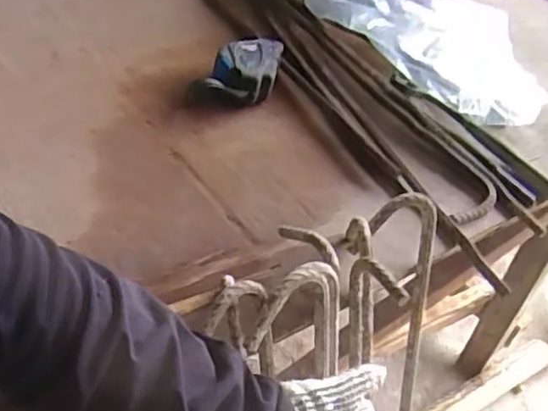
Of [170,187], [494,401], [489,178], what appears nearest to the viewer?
[170,187]

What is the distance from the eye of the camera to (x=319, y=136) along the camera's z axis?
68.3 centimetres

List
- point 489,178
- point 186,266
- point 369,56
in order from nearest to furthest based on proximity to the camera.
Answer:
1. point 186,266
2. point 489,178
3. point 369,56

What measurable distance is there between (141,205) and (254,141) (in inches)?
6.18

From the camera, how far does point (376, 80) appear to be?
76.0cm

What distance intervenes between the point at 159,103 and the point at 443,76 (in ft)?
0.938

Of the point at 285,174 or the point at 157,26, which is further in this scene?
the point at 157,26

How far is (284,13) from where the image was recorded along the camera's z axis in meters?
0.830

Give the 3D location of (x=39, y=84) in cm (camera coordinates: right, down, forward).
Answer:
(-24.5, -12.6, 66.7)

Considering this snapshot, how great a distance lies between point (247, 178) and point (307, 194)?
60 mm

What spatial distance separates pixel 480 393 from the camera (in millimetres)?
1583

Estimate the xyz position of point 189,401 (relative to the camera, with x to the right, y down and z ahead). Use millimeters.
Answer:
(-51, 116, 376)

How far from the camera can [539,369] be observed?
168.5cm

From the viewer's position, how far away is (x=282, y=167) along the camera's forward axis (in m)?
0.646

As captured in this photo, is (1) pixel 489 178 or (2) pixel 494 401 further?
(2) pixel 494 401

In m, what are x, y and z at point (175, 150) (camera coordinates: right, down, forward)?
(-0.097, -0.053, 0.632)

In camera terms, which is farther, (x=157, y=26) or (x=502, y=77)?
(x=157, y=26)

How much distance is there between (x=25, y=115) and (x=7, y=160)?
0.217 feet

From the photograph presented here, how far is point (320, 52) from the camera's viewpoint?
2.597ft

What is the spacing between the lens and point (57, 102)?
64.9 centimetres

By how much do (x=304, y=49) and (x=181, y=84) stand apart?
174mm

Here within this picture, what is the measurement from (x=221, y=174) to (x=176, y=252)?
0.120 metres

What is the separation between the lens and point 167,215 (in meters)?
0.555
